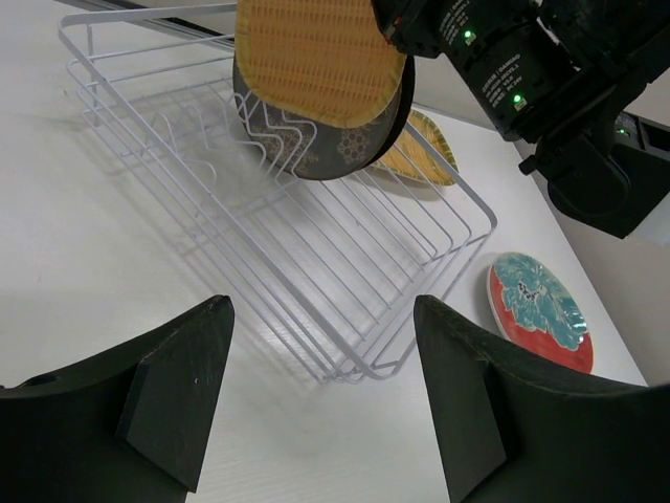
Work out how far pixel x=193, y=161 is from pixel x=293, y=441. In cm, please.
roughly 31.7 centimetres

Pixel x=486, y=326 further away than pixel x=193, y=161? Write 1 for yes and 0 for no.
1

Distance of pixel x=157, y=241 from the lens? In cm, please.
roughly 40.1 centimetres

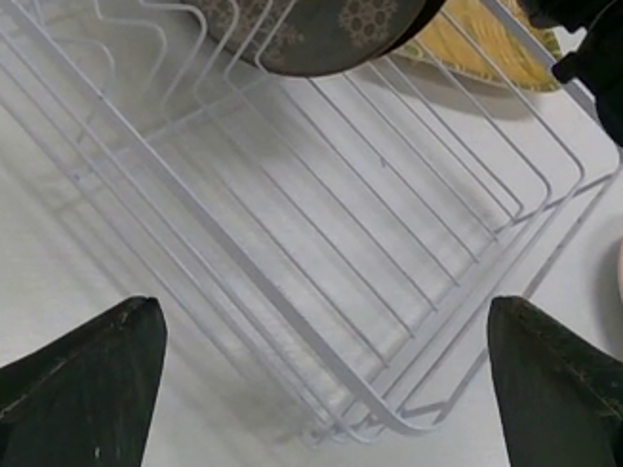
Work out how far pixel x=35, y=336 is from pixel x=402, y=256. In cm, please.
roughly 24.5 centimetres

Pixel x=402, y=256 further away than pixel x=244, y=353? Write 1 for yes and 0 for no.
1

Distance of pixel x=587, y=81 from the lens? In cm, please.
roughly 30.0 centimetres

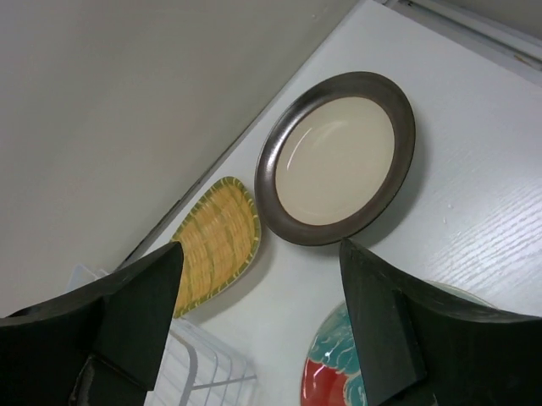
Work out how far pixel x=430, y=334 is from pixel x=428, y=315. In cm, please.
roughly 0.4 centimetres

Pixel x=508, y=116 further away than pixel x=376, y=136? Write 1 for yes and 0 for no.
0

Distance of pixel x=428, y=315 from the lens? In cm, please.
roughly 7.0 centimetres

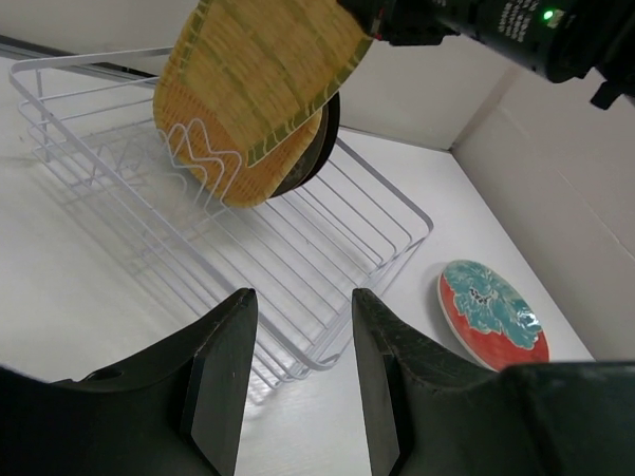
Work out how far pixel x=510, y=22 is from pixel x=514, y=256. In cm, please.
roughly 73.0 centimetres

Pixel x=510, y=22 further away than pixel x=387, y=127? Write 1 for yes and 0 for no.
0

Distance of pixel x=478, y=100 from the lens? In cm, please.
roughly 98.1 centimetres

